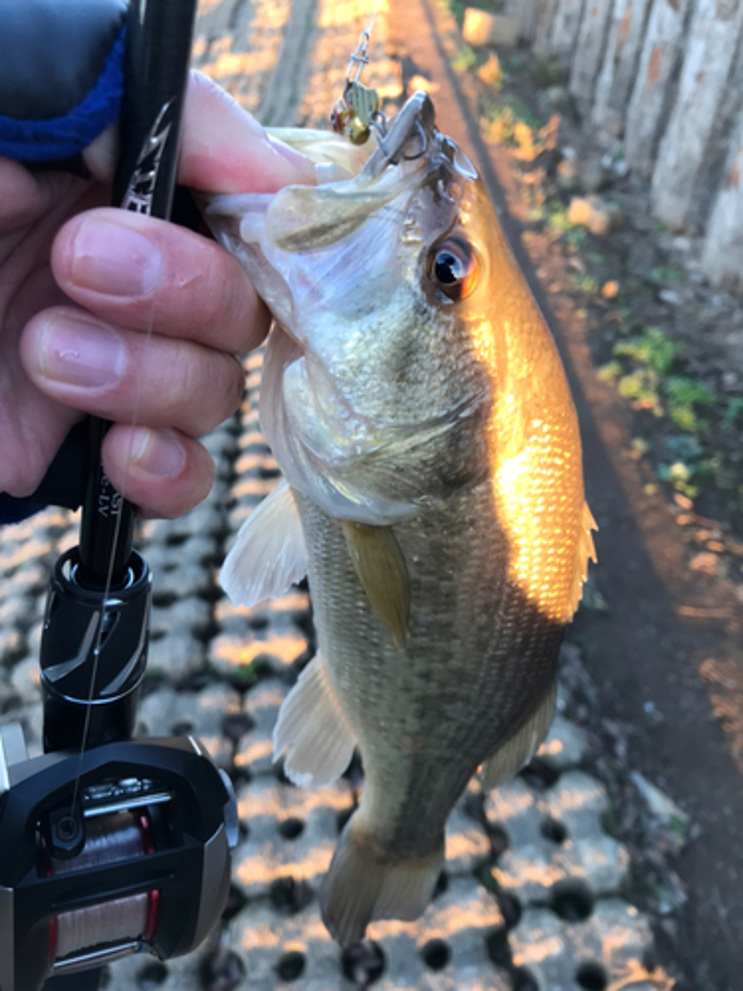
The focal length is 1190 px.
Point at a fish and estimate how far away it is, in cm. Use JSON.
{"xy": [409, 496], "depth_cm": 28.7}
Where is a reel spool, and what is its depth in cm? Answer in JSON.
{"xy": [115, 912], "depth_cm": 26.1}
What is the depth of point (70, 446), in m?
0.299
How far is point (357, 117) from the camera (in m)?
0.265
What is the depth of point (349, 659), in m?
0.321
